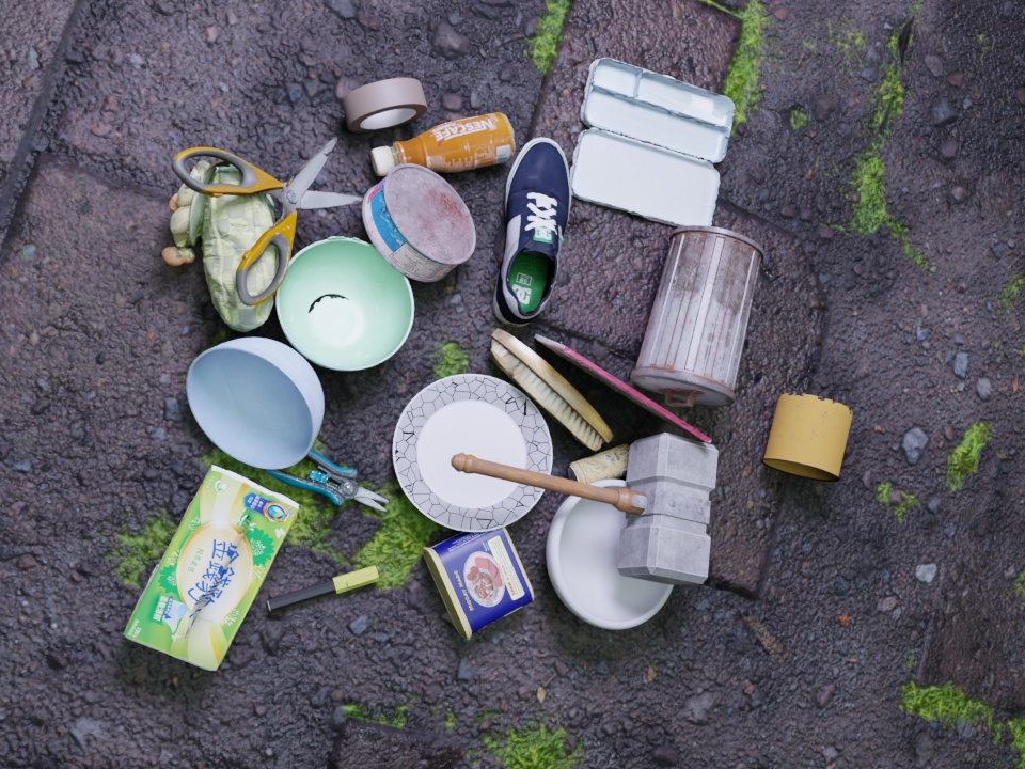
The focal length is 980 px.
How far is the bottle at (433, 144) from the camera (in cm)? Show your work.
Opposite edges: (372, 162), (514, 134)
Physical size ≈ 17.1 cm
Size in pixels = sqrt((514 - 372)^2 + (162 - 134)^2) = 145 px
Distance from the camera = focal length * physical size / size in pixels = 980 * 17.1 / 145 = 115.6 cm
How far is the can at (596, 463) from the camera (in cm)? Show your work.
Opposite edges: (570, 475), (628, 457)
Physical size ≈ 7.5 cm
Size in pixels = sqrt((628 - 570)^2 + (475 - 457)^2) = 61 px
Distance from the camera = focal length * physical size / size in pixels = 980 * 7.5 / 61 = 120.5 cm
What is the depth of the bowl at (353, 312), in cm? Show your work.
Opposite edges: (275, 303), (414, 303)
Physical size ≈ 15.6 cm
Size in pixels = 414 - 275 = 139 px
Distance from the camera = focal length * physical size / size in pixels = 980 * 15.6 / 139 = 110.0 cm
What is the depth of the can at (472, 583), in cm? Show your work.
Opposite edges: (459, 534), (498, 619)
Physical size ≈ 11.0 cm
Size in pixels = sqrt((498 - 459)^2 + (619 - 534)^2) = 94 px
Distance from the camera = focal length * physical size / size in pixels = 980 * 11.0 / 94 = 114.7 cm
